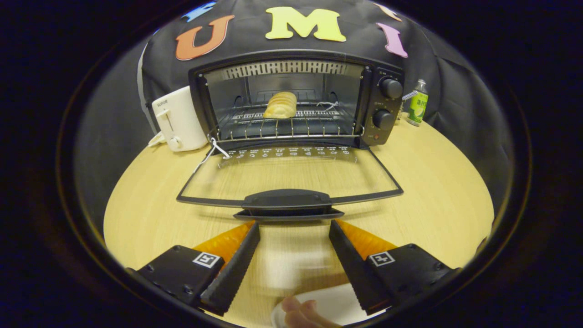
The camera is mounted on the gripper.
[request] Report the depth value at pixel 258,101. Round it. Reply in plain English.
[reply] 13in, roughly.
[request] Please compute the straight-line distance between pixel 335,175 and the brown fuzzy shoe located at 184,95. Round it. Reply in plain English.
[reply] I can't spot any brown fuzzy shoe.
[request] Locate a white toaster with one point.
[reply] 177,119
